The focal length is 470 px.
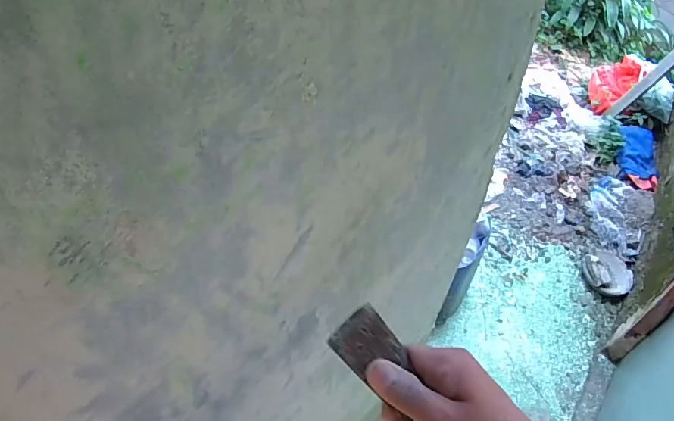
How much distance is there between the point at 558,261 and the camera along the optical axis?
1.888 m

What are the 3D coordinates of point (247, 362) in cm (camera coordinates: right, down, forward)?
(-5.8, 9.8, 28.4)

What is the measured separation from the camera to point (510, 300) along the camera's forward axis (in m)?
1.769

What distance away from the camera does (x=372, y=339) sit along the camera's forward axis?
28.2 cm

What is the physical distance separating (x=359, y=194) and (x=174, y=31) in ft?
0.590

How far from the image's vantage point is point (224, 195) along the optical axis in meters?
0.181

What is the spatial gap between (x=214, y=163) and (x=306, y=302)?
6.57 inches

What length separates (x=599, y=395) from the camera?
1.452 metres

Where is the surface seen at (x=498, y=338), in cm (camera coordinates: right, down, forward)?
(61.9, 45.0, 163.4)

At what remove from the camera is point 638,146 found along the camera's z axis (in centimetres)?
218.1

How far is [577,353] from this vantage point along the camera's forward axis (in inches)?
62.91

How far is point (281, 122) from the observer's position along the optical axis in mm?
188

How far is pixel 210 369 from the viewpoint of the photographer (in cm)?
24.5

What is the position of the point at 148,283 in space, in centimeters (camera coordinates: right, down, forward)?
(-7.3, 2.7, 16.7)

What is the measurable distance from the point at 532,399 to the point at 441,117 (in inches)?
59.14
